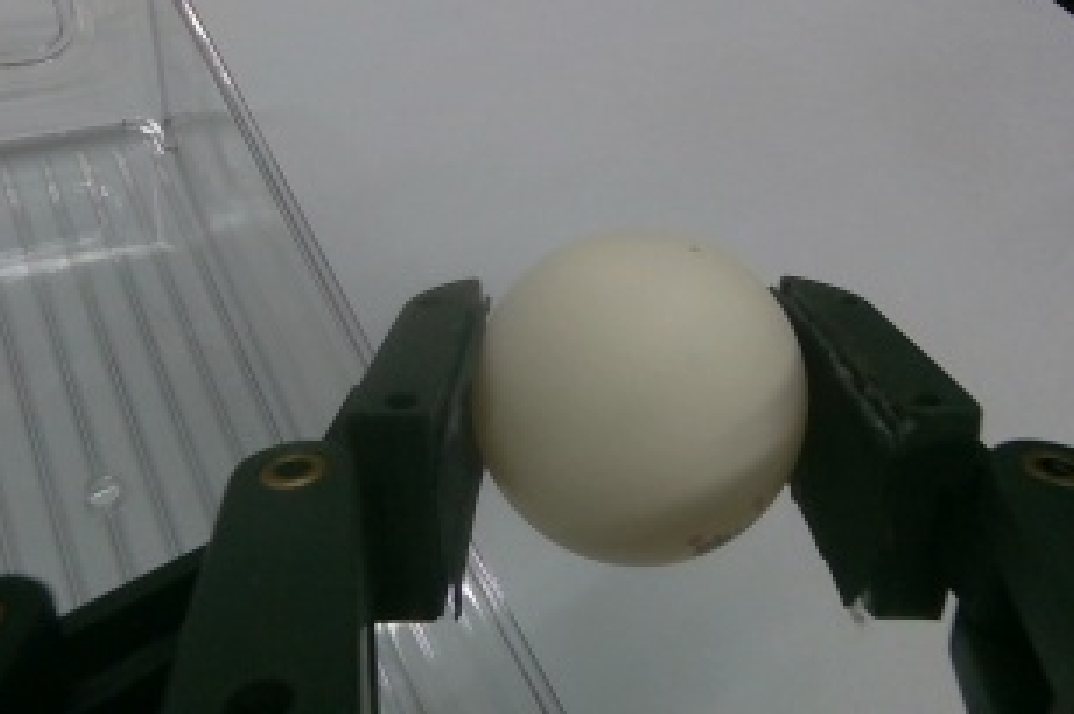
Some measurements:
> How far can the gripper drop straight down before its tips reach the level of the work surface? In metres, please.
0.106 metres
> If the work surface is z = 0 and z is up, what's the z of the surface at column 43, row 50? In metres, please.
0.031 metres
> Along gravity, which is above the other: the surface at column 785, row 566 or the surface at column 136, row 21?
the surface at column 136, row 21
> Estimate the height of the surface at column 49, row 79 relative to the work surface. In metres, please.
0.021 metres
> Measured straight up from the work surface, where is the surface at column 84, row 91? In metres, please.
0.016 metres
